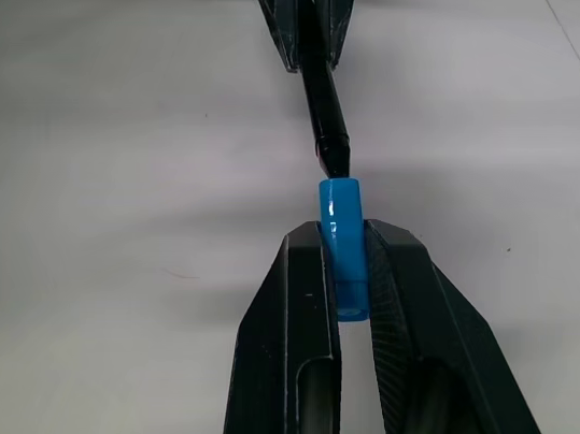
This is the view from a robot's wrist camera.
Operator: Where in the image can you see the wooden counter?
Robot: No wooden counter in view.
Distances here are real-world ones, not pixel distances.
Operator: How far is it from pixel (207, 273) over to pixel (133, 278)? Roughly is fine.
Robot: 3 cm.
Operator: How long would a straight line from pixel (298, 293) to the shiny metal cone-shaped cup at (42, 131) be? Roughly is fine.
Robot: Not in the image.
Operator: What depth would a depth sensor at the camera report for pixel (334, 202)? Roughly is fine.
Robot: 10 cm.
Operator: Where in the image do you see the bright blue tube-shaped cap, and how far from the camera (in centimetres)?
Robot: (339, 246), 9 cm
